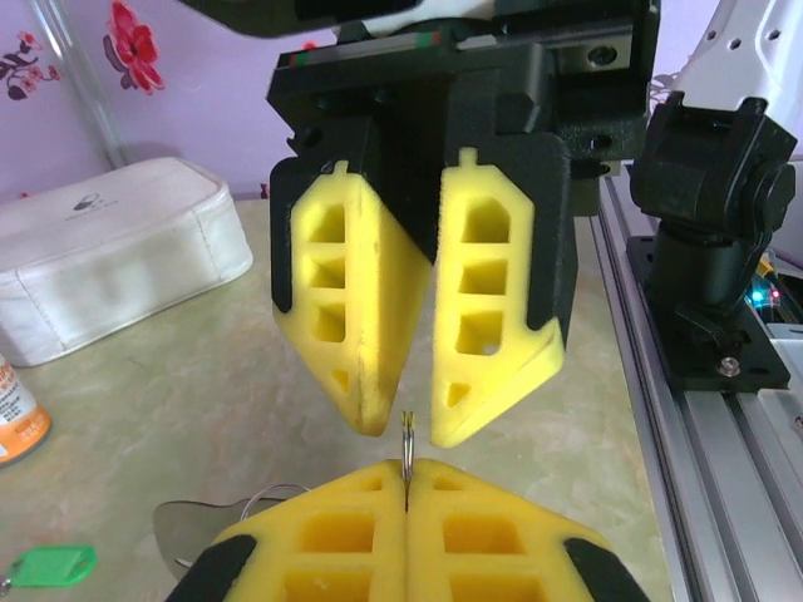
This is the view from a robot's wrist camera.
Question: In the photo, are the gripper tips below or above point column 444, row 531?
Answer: above

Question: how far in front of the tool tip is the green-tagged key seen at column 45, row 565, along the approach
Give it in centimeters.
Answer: 9.5

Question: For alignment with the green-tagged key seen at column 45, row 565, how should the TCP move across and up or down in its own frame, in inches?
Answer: 8.0 left / 7.6 down

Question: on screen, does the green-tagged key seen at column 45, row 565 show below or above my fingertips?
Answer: below

